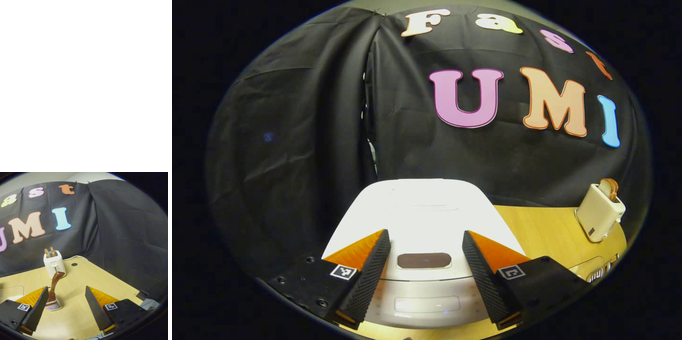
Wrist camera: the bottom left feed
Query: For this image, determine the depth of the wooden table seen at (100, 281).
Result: 17.2 inches
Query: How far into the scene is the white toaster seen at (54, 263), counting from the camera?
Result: 16.9 inches
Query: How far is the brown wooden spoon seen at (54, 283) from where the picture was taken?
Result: 8.8 inches
